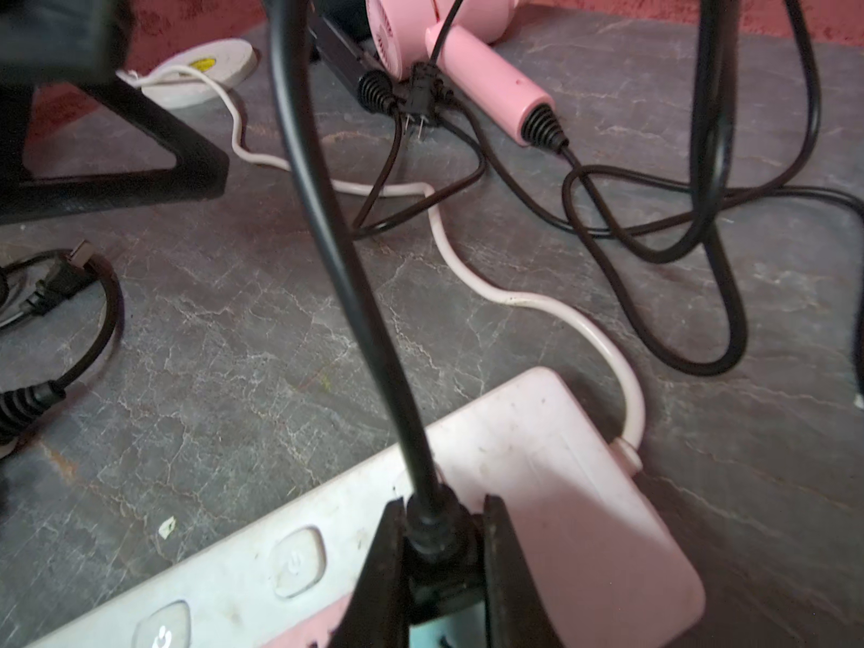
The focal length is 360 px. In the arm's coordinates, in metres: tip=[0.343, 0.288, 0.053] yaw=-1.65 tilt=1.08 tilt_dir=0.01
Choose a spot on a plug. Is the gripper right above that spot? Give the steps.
Plug: at (69, 277)
Going straight down, the gripper lands at: (452, 524)
Offset right in the picture: about -0.256 m
Offset up in the picture: about 0.137 m
Picture right, in the arm's axes = (cos(yaw), sin(yaw)) = (cos(-1.65), sin(-1.65)) = (-0.079, -0.997)
Picture up, in the arm's axes = (-sin(yaw), cos(yaw)) = (0.997, -0.079)
Move = offset right * picture right + offset up * picture up = -0.256 * (-0.079, -0.997) + 0.137 * (0.997, -0.079) = (0.157, 0.244) m
New position = tip + move = (0.343, 0.288) + (0.157, 0.244) = (0.500, 0.532) m
Length of the move = sqrt(0.157^2 + 0.244^2) = 0.290 m
Lined up (within 0.02 m)? 0.290 >= 0.02, so no
